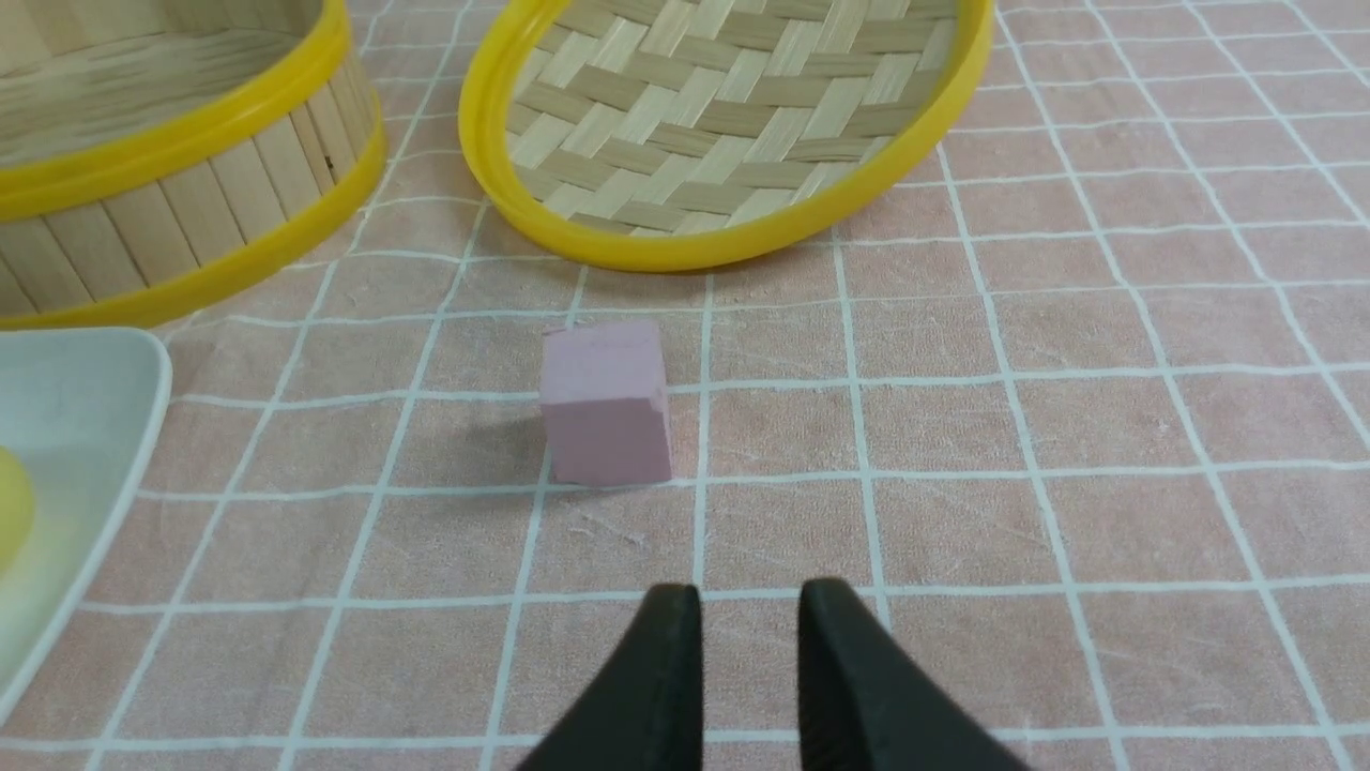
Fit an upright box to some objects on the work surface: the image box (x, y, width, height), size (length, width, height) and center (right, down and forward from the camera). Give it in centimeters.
1. pink cube: [539, 320, 133, 167], [3.6, 3.3, 3.6], [-2.2, 0.8, 28.9] cm

